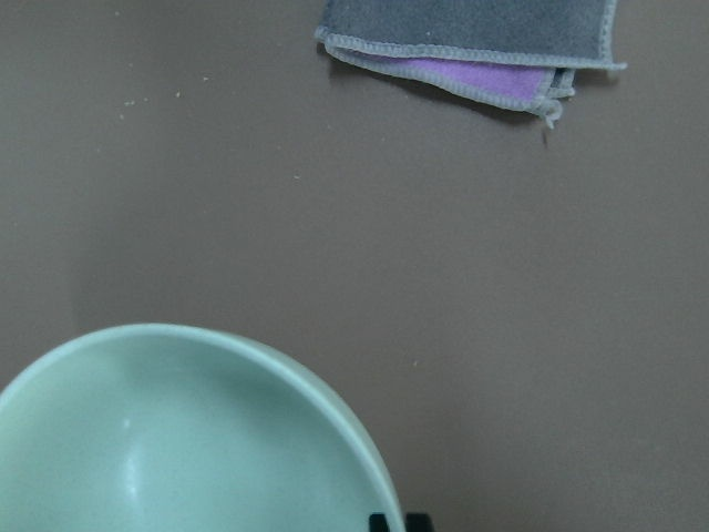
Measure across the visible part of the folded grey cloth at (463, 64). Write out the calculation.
True size ≈ 12.5 cm
Edges: (350, 64), (626, 64)
Size in the image = 626 - 350 = 276 px
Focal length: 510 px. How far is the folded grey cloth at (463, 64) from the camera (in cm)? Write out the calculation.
Distance from the camera = focal length · true size / size in the image = 510 · 12.5 / 276 = 23.1 cm
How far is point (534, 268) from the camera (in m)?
0.238
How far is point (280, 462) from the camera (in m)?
0.197
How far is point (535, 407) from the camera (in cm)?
23.7
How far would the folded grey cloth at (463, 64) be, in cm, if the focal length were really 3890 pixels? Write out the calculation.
Distance from the camera = focal length · true size / size in the image = 3890 · 12.5 / 276 = 176.2 cm
